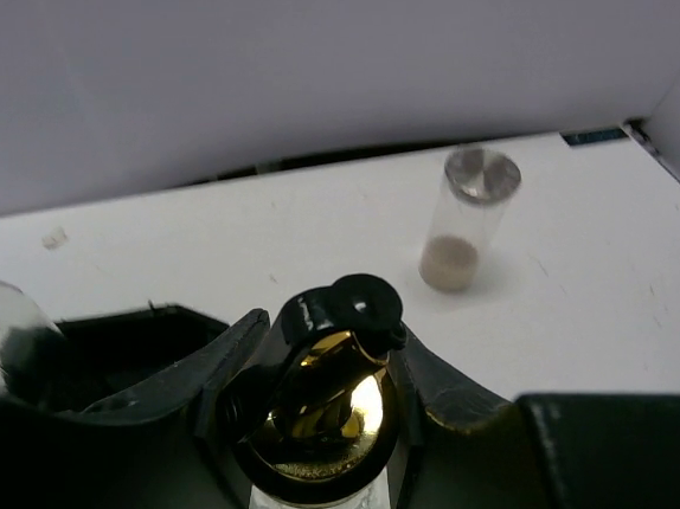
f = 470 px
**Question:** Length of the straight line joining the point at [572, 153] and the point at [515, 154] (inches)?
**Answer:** They're about 3.5 inches apart.

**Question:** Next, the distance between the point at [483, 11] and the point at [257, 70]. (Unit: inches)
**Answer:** Around 10.9 inches.

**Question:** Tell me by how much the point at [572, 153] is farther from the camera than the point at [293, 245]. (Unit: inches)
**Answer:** Something like 5.1 inches.

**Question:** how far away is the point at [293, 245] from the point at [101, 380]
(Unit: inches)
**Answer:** About 9.8 inches.

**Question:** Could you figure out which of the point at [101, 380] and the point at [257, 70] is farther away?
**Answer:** That would be the point at [257, 70].

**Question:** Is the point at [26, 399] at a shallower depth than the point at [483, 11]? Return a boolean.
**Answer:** true

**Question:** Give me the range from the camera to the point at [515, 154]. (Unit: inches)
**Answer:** About 26.7 inches.

